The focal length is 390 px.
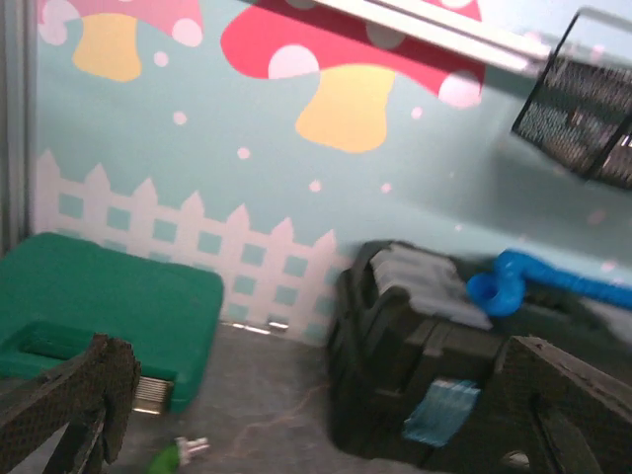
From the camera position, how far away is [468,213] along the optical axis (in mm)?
514

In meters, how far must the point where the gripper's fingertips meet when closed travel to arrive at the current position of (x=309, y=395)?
0.40

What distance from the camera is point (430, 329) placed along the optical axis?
0.34 m

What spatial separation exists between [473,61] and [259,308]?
0.42 metres

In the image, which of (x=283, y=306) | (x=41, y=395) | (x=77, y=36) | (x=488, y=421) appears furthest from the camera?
(x=283, y=306)

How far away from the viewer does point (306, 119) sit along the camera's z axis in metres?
0.46

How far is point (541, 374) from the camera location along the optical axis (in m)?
0.08

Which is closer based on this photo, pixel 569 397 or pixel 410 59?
pixel 569 397

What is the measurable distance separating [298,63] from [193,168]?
179mm

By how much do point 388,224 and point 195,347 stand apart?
0.930ft

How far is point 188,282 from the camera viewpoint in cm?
49.2

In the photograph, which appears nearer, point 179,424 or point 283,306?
point 179,424

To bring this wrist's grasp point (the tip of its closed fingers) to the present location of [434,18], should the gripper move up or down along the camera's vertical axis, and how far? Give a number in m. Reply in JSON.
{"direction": "up", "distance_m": 0.260}

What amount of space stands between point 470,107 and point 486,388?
316 millimetres

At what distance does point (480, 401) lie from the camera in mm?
353

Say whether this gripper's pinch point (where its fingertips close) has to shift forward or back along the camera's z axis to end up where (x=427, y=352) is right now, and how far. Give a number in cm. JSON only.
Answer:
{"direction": "forward", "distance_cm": 23.8}

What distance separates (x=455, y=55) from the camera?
1.421ft

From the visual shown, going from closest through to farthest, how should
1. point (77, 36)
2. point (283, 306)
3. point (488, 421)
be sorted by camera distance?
point (488, 421) < point (77, 36) < point (283, 306)

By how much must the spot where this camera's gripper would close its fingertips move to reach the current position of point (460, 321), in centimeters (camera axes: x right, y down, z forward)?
(12.8, 4.1, 26.1)

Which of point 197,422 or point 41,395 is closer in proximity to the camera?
point 41,395

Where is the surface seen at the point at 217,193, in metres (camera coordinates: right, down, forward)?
(-0.133, -0.062, 0.492)

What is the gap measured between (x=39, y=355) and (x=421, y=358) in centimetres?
36.0

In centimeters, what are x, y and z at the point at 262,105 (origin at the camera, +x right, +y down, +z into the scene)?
(-7.0, -15.9, 45.0)

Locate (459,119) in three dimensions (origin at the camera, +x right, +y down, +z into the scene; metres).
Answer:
(0.166, -0.147, 0.464)

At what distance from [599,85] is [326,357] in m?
0.43

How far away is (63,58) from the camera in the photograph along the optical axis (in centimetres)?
42.3

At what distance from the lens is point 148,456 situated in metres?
0.34
